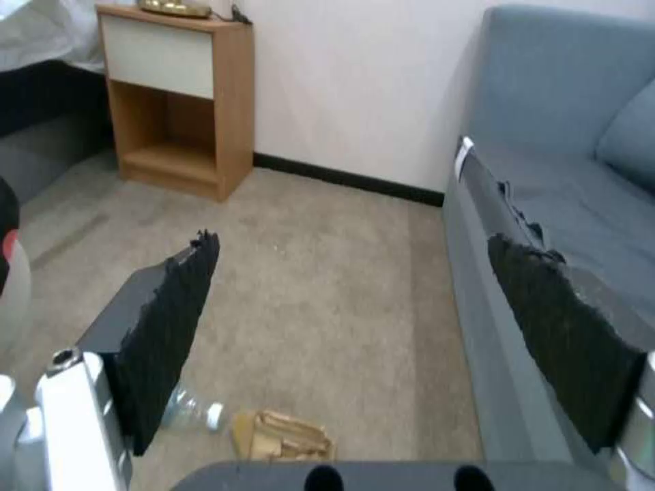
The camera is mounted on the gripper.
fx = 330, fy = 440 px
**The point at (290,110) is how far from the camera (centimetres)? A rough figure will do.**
Roughly 136 centimetres.

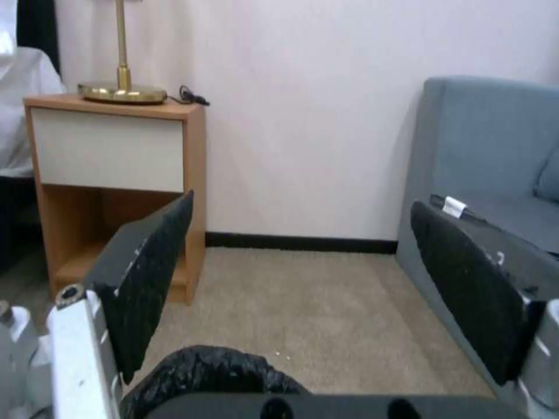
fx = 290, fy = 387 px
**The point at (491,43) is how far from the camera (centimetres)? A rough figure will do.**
Roughly 106 centimetres.

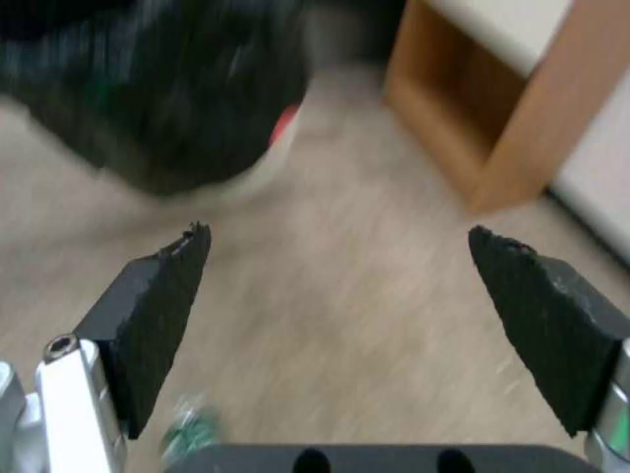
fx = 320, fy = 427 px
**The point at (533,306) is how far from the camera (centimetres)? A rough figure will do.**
Roughly 9 centimetres.

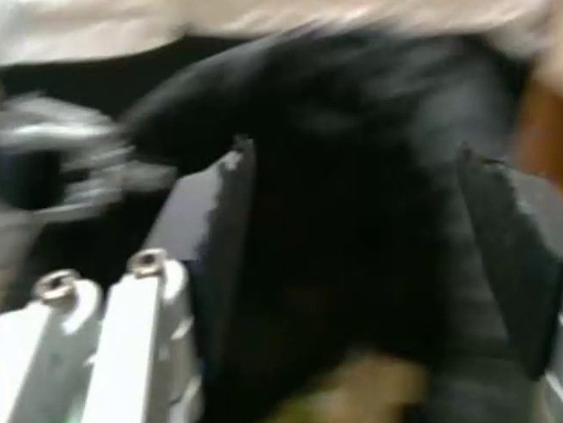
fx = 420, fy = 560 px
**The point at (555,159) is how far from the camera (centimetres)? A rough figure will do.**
Roughly 92 centimetres.

